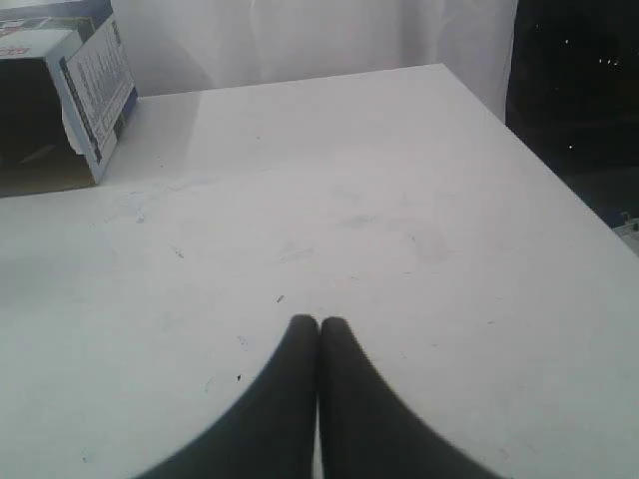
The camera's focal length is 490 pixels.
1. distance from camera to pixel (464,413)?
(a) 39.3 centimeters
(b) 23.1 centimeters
(b)
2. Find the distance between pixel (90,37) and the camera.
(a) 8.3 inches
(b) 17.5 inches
(b)
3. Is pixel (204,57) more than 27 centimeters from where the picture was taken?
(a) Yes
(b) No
(a)
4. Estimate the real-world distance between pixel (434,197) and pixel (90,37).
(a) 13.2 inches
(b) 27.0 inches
(a)
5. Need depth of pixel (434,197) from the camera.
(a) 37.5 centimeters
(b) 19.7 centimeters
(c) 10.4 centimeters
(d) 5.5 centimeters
(a)
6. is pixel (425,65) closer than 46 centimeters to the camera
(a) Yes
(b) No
(b)
